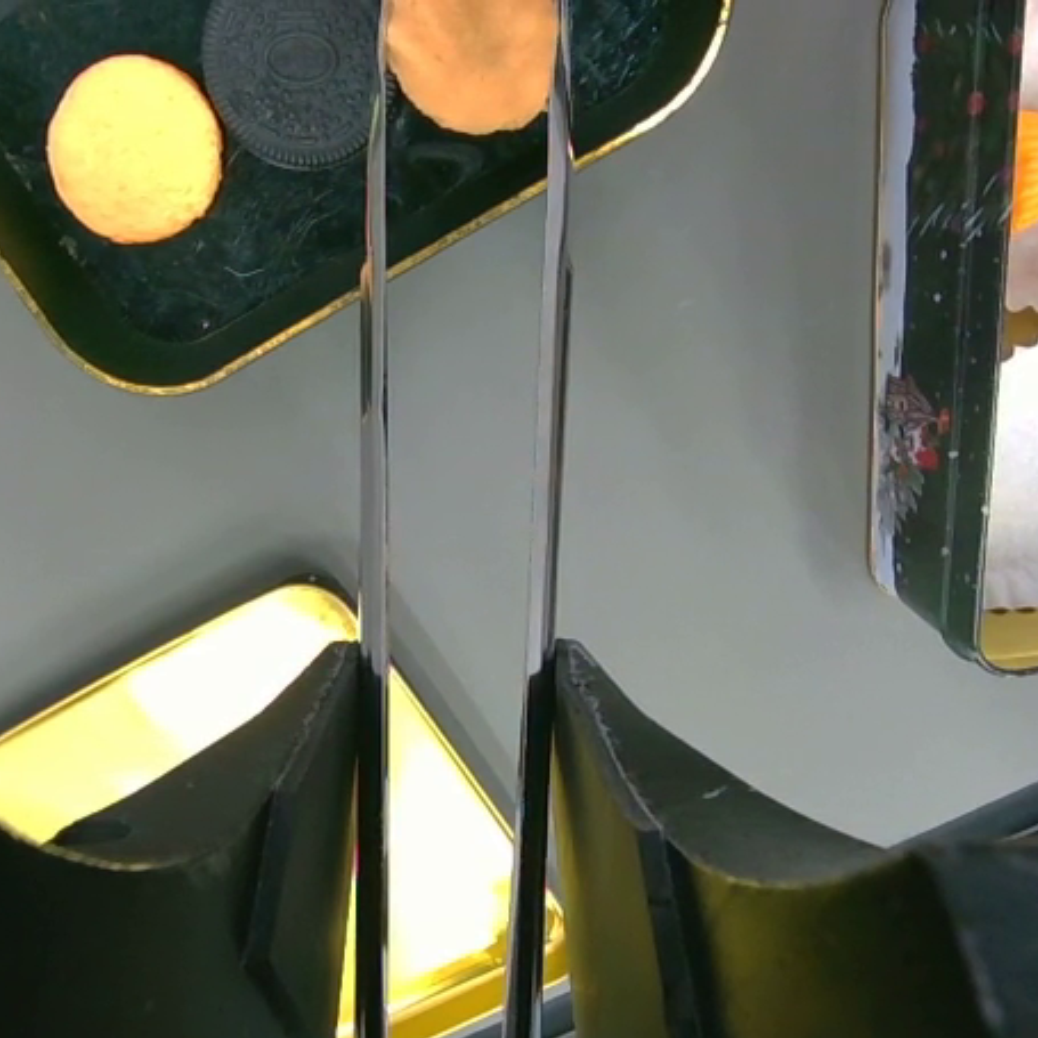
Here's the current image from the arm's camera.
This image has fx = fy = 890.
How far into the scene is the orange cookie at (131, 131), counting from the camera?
~8.4 inches.
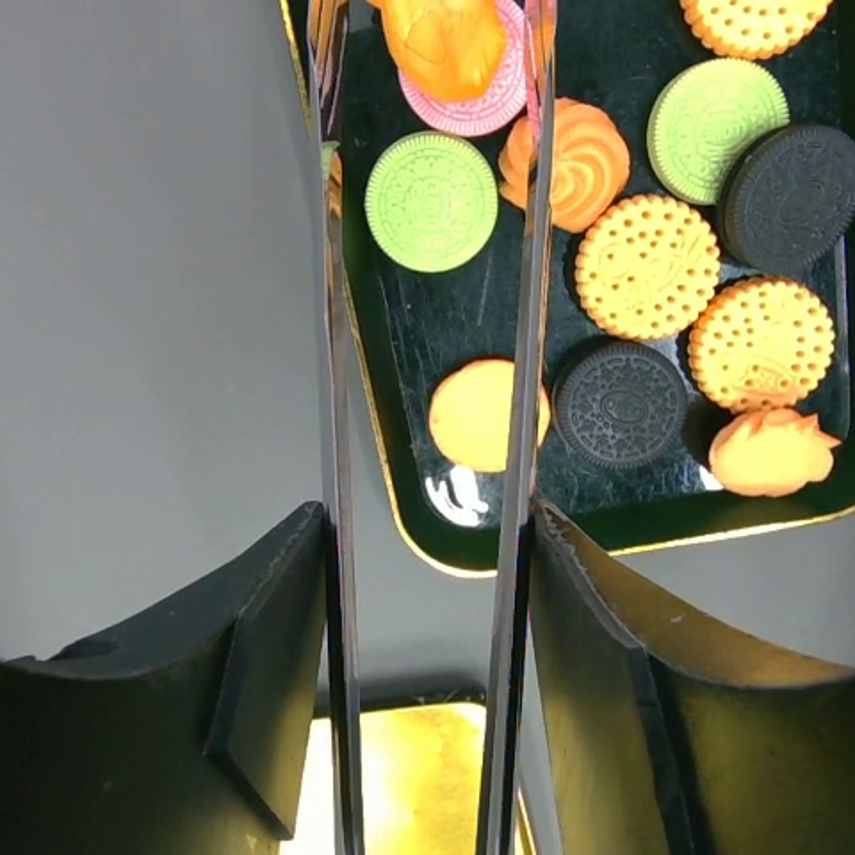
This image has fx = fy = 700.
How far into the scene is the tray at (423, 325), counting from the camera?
~9.9 inches.
